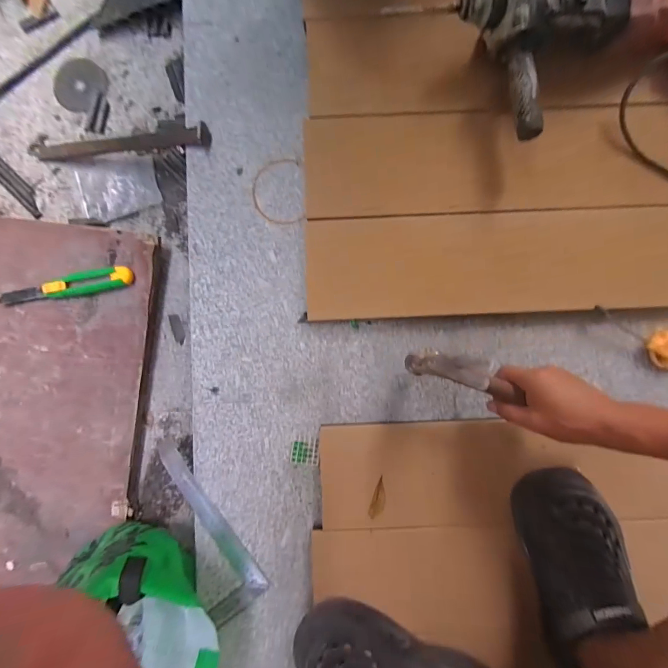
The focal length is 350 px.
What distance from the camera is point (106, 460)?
581mm

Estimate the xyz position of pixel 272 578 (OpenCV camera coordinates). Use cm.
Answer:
(-9.1, 36.5, 52.5)

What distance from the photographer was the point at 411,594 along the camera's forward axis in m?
0.48

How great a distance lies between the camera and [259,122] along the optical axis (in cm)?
55.0

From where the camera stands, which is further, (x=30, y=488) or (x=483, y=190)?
(x=30, y=488)

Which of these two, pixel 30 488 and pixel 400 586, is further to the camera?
pixel 30 488

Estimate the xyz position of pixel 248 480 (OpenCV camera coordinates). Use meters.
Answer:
(-0.128, 0.221, 0.531)

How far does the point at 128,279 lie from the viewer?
1.891 ft

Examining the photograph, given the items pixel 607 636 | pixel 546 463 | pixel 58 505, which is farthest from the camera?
pixel 58 505

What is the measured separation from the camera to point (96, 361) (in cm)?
58.8

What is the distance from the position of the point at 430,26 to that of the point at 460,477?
61.1 centimetres

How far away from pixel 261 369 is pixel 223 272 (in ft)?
0.53

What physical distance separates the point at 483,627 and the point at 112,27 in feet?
3.70

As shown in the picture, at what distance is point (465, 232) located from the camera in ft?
1.69

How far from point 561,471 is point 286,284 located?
46.5cm

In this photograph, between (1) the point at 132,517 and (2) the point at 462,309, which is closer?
(2) the point at 462,309

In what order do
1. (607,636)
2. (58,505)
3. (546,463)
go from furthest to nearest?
(58,505) → (546,463) → (607,636)

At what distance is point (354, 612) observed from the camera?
458 millimetres

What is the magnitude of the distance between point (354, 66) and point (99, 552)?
30.47 inches

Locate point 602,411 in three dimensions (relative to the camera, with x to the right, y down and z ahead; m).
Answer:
(0.274, 0.079, 0.346)

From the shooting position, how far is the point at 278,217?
21.42 inches

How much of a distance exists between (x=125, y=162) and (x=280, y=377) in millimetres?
468

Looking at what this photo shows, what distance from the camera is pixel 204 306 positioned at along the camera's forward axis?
54.5 cm
